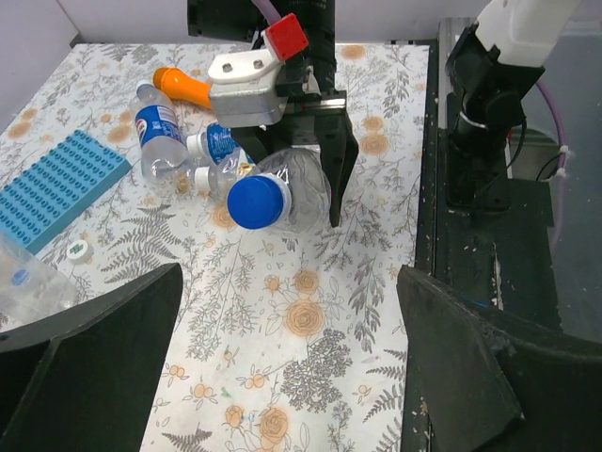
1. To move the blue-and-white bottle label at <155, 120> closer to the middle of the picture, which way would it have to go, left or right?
right
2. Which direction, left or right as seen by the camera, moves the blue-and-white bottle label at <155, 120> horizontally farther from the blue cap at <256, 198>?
left
